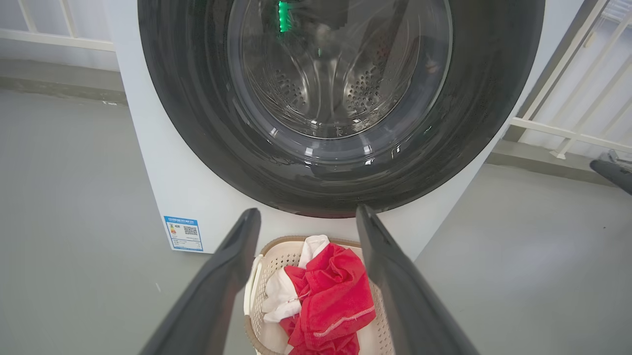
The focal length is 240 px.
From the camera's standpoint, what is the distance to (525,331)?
2.012 ft

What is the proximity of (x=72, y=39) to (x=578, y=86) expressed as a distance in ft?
8.647

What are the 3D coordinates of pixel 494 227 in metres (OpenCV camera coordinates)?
(0.714, 0.148, 0.953)

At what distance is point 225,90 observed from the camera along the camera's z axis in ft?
1.148

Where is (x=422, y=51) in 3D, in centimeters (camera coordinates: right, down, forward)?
(14.8, -19.7, 33.3)

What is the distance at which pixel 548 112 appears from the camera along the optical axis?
55.11 inches

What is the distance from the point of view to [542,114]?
1419 millimetres

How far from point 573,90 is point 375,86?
1712 millimetres

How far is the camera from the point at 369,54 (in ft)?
1.164

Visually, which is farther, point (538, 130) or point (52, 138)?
point (538, 130)

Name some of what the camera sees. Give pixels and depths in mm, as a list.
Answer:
- steel drum (321, 88): 400 mm

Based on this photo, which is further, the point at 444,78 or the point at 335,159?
the point at 335,159

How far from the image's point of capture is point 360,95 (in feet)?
1.313

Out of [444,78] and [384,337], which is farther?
[384,337]

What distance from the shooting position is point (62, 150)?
0.845 metres

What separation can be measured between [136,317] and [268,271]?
11.54 inches

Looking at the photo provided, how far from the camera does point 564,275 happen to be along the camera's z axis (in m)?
0.803

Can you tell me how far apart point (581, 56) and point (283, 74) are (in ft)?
5.843
